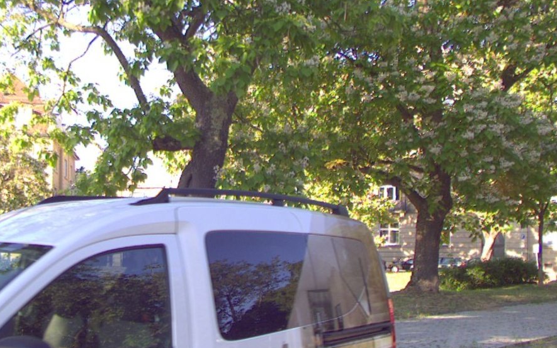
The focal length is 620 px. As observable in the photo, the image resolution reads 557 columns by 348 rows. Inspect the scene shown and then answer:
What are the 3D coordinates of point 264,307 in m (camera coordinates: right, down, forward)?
(-0.09, 0.73, 3.55)

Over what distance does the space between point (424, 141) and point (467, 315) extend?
394cm

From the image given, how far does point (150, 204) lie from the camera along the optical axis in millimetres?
2839

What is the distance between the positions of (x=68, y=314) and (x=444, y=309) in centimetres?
1273

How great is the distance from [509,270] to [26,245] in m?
26.0

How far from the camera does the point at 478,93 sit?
15.4m

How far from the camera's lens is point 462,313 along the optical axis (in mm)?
14514

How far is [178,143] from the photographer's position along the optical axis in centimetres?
1301

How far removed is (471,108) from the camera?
48.5 feet

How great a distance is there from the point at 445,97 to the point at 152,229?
14.8m

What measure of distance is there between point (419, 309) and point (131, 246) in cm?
1254

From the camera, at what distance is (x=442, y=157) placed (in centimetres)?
1500

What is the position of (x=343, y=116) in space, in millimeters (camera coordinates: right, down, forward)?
(1826, -1607, 19667)

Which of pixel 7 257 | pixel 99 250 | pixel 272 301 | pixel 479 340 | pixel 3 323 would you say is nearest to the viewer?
pixel 7 257

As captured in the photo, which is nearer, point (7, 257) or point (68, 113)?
point (7, 257)

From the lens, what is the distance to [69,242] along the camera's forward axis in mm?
2420

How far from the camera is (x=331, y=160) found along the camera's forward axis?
759 inches

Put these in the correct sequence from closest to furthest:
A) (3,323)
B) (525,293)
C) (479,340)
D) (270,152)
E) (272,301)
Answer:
(3,323) < (272,301) < (479,340) < (270,152) < (525,293)

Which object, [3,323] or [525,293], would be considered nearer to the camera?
[3,323]

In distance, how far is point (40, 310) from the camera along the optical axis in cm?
353

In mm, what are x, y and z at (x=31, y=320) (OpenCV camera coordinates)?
(-1488, 845, 3533)

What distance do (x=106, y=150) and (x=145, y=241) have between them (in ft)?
32.1

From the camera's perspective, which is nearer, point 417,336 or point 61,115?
point 417,336
